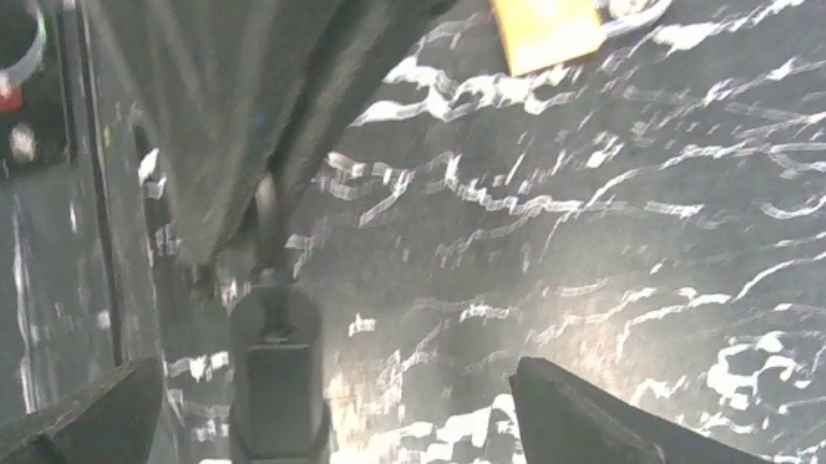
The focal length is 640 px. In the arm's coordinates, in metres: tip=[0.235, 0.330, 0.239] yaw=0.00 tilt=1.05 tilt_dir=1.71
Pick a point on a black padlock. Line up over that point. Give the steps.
Black padlock: at (278, 394)
Where the gripper would land: (430, 383)
Offset right in the image ≈ -0.018 m
Offset up in the image ≈ -0.005 m
Image right, in the arm's axes = (cos(yaw), sin(yaw)) = (cos(0.00), sin(0.00)) = (1.000, 0.000)
Image up, in the arm's axes = (-sin(yaw), cos(yaw)) = (0.000, 1.000)
Move = offset right · image right + offset up · image up = -0.018 · (1.000, 0.000) + (-0.005) · (0.000, 1.000) = (-0.018, -0.005) m
New position = tip + move = (0.235, 0.330) + (-0.018, -0.005) = (0.217, 0.325) m
Distance to move = √((-0.018)² + (-0.005)²) = 0.019 m
Lined up already (within 0.02 m)? 0.019 < 0.02, so yes
